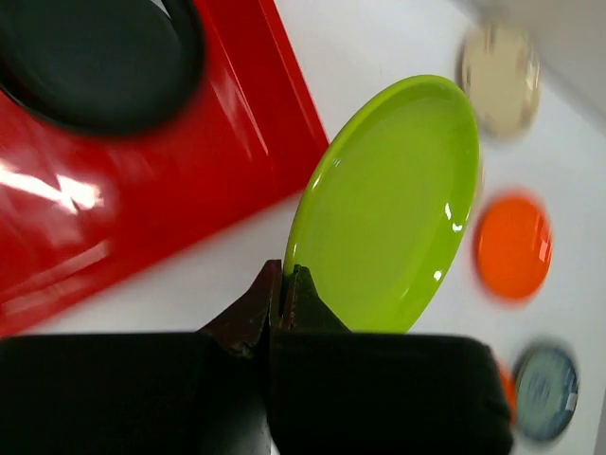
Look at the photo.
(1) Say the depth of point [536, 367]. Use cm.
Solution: 53.1
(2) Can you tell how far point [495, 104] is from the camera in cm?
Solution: 48.1
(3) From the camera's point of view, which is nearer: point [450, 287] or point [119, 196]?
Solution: point [119, 196]
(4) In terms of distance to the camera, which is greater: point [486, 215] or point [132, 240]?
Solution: point [486, 215]
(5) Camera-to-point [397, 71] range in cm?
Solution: 41.6
